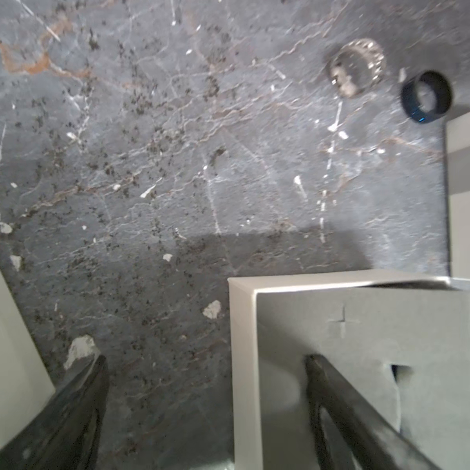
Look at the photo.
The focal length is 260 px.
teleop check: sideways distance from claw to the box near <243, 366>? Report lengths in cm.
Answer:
right by 1.2 centimetres
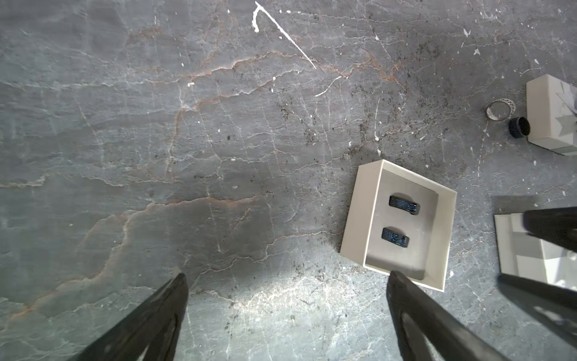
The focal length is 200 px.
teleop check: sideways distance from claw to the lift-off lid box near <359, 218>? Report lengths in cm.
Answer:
right by 5.5 centimetres
